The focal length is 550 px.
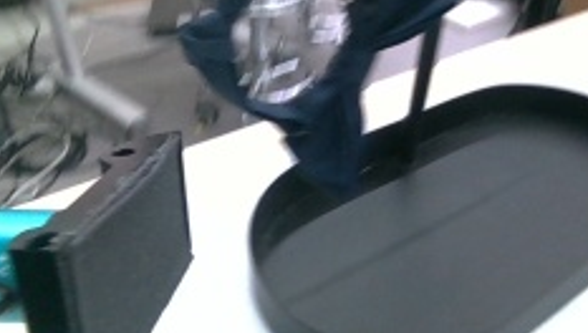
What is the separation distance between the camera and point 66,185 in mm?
1433

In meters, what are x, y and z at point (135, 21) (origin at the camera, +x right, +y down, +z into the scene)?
(-0.663, -0.612, 2.346)

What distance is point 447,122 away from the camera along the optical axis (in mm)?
402

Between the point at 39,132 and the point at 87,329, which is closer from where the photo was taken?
the point at 87,329

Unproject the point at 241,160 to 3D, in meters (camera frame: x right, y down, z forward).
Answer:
(-0.037, -0.005, 0.403)

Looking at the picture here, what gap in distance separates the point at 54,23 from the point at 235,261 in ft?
5.196

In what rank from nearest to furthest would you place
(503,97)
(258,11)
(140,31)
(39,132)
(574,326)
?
(574,326), (503,97), (258,11), (39,132), (140,31)

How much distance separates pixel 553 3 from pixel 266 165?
1.313 m

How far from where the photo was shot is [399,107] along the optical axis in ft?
1.554

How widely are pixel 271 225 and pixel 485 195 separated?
0.467 ft

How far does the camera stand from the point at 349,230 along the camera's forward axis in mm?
332

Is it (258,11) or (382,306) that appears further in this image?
(258,11)

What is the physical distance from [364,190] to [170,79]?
1.636 meters

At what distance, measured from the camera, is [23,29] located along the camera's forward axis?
229.1cm

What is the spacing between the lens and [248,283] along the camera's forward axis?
0.304m

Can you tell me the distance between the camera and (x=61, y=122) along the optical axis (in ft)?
5.457

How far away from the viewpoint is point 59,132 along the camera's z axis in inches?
63.31
